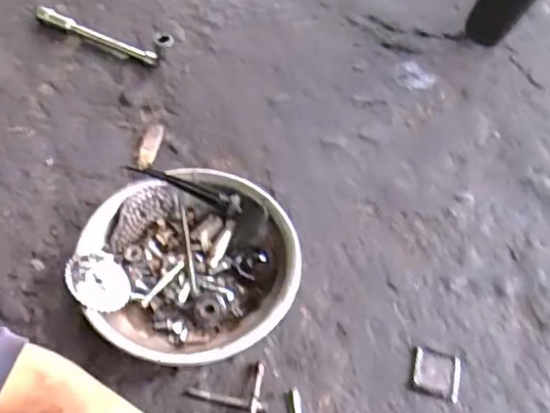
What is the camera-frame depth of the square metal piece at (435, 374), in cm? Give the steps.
Opposite edges: (411, 366), (460, 381)
True size parallel to the image plane ≈ 4.6 cm
Size in pixels = √((460 − 411)² + (381 − 366)²) = 51 px
Focal length ≈ 590 px
Distance from the camera = focal length × true size / size in pixels = 590 × 4.6 / 51 = 53.2 cm
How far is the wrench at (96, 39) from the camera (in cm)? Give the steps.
Opposite edges: (36, 10), (157, 62)
True size parallel to the image plane ≈ 18.3 cm
Size in pixels = √((157 − 36)² + (62 − 10)²) = 132 px
Distance from the camera = focal length × true size / size in pixels = 590 × 18.3 / 132 = 81.8 cm
